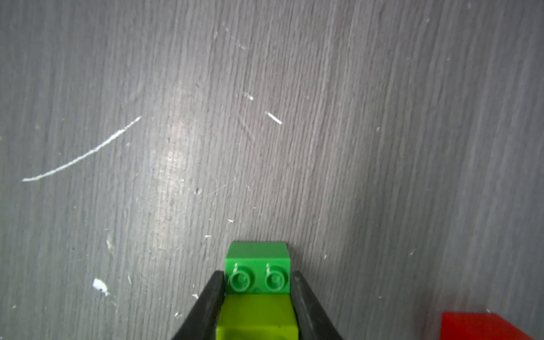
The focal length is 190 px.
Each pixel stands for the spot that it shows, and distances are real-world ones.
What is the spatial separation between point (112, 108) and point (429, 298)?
209mm

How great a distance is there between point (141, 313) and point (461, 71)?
0.223 m

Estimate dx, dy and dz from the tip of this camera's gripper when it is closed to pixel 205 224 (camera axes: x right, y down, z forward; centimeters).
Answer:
(-3.4, -2.2, 1.5)

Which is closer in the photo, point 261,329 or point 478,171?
point 261,329

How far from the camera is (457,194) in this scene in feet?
0.349

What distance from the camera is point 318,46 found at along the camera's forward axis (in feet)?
0.338

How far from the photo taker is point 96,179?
4.35 inches

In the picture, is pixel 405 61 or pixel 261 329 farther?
pixel 405 61

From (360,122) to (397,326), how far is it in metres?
0.113

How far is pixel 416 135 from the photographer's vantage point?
0.345 feet

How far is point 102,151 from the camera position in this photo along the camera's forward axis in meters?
0.109

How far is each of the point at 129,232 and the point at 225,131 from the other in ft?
0.260

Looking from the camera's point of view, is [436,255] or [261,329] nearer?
[261,329]

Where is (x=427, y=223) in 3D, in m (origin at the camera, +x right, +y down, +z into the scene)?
(0.094, 0.027, 0.108)

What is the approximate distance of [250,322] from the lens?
2.94 inches

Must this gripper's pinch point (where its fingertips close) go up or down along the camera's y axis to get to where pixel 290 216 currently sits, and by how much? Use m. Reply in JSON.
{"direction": "up", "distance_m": 0.026}

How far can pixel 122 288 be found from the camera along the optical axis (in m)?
0.114

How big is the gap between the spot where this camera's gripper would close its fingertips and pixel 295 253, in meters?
0.025

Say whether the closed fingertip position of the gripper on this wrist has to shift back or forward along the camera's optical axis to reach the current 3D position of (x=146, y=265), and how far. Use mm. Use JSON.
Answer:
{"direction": "forward", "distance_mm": 18}

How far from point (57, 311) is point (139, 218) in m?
0.077

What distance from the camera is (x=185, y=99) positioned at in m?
0.106

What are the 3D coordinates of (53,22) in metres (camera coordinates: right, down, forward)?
(-0.117, -0.077, 0.106)

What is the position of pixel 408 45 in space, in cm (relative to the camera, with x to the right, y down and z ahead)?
(7.8, -6.3, 10.2)

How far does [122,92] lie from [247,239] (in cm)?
10.5

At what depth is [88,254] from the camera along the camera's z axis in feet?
0.372
